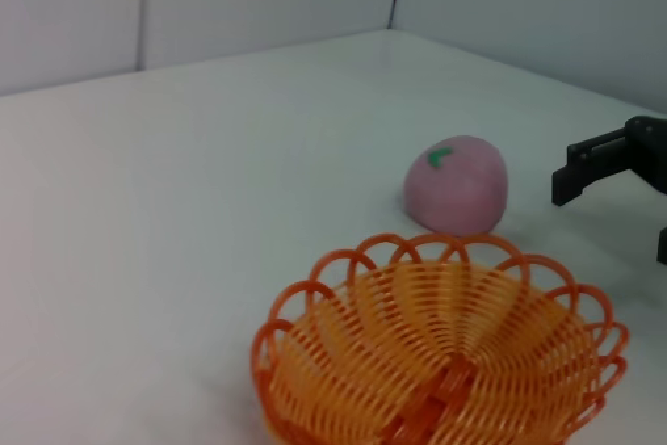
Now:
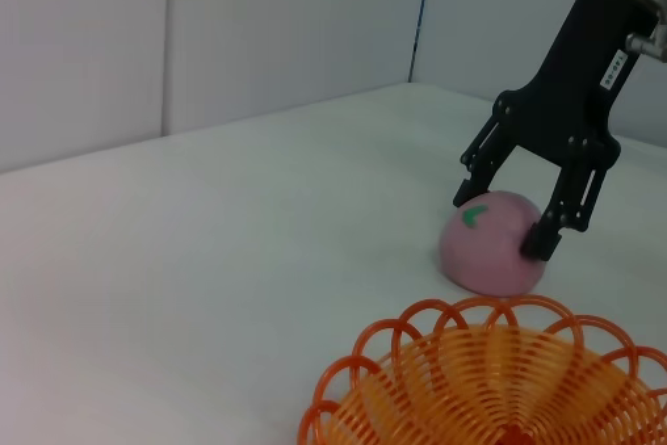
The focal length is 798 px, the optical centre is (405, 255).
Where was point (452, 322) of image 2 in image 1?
[407, 256]
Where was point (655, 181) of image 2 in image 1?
hidden
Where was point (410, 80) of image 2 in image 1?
[390, 27]
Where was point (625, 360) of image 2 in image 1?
[567, 296]
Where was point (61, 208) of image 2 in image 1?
[35, 136]
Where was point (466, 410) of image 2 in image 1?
[416, 337]
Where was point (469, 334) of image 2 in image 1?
[423, 268]
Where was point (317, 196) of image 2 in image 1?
[289, 136]
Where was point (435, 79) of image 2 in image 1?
[415, 27]
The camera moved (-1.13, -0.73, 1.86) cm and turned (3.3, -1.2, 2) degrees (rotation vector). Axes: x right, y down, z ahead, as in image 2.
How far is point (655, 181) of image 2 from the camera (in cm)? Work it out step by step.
In image 1: hidden, so can't triangulate
Depth ≈ 70.3 cm
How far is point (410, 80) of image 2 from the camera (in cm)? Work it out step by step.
In image 1: (390, 27)
Lens distortion: small
Corrected for the turn = (390, 27) rotated by (-3.3, 1.2, -2) degrees = (400, 76)
Shift in x = 400 - 410 = -10 px
Pixels from centre = 400 - 405 = -5 px
Depth = (focal length × move right - pixels from centre × move ahead) / shift = (798 × (-1.13) - (-5) × 1.86) / (-10) = (-901.74 - (-9.3)) / (-10) = -892.44 / (-10) = 89.2 cm
